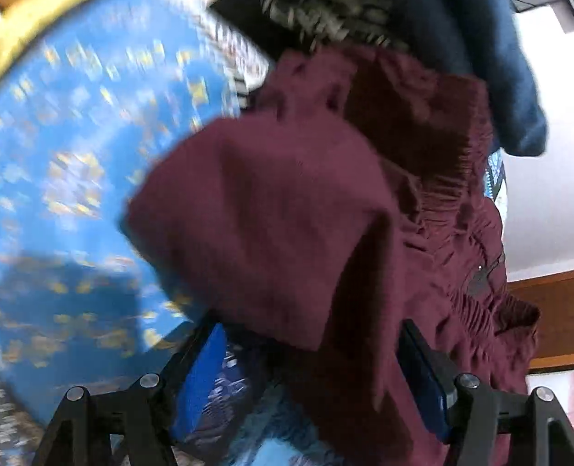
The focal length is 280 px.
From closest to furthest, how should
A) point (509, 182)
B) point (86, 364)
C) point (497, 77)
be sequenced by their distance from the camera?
point (86, 364)
point (497, 77)
point (509, 182)

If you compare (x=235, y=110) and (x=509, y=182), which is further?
(x=509, y=182)

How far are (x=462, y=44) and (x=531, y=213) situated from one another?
194.0cm

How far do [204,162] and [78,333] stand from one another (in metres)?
0.08

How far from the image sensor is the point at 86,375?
0.269 feet

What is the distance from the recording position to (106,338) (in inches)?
3.58

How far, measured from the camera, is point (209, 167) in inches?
3.67

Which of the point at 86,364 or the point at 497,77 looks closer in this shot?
the point at 86,364

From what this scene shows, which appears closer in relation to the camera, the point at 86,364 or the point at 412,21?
the point at 86,364

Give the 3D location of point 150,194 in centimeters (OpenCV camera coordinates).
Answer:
(-5.0, -1.4, 9.4)

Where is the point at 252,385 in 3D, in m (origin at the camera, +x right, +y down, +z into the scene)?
(-0.019, 0.079, 0.131)

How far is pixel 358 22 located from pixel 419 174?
0.317 feet

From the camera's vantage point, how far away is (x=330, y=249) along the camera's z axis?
8.7cm

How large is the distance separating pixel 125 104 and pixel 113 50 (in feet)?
0.11

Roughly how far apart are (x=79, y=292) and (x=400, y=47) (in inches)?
7.97

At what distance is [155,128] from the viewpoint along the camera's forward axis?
0.11m

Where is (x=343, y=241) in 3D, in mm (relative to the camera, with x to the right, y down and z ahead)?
(17, 3, 86)

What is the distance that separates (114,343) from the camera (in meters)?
0.09

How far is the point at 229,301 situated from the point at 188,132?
3.10 inches

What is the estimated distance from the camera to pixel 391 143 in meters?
0.14

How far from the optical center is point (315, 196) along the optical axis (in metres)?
0.09

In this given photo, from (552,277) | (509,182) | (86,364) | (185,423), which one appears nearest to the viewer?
(185,423)

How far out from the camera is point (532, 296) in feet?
4.96
